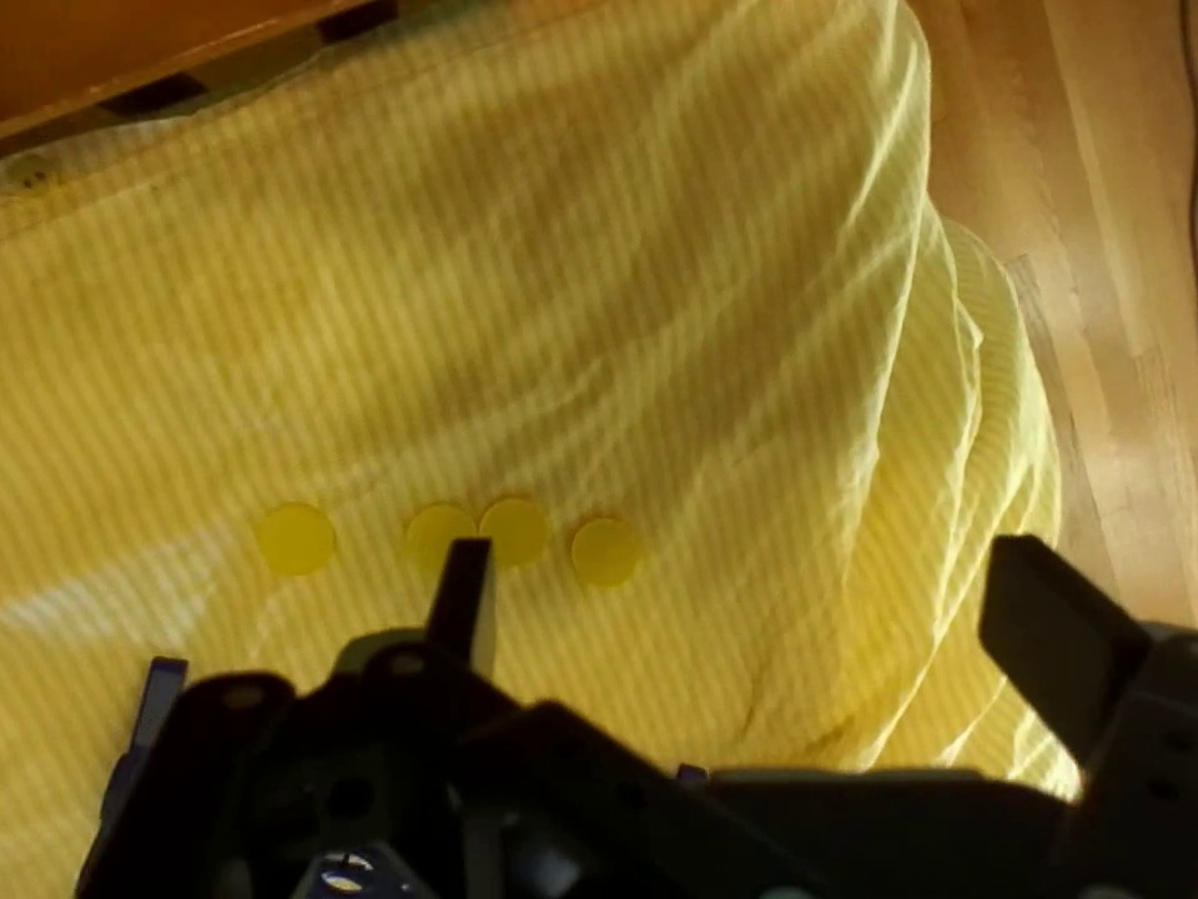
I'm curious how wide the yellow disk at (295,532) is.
3.2 centimeters.
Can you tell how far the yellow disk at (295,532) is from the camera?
40.3 centimeters.
